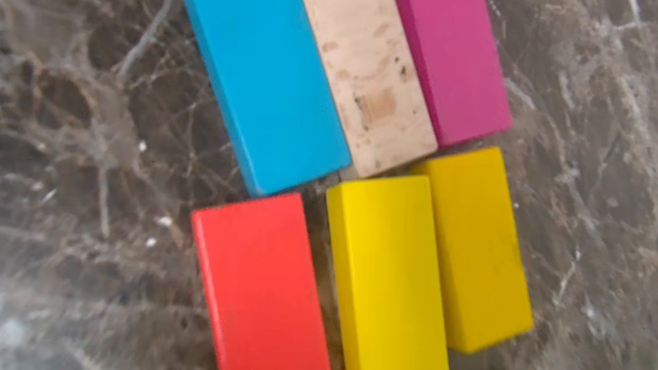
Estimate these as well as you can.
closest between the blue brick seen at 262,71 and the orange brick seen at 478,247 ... blue brick
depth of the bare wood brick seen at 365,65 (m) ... 0.123
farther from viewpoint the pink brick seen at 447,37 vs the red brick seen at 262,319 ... pink brick
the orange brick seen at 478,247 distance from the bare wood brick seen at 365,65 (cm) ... 6.5
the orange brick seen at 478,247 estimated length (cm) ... 6.0
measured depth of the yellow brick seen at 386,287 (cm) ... 12.3
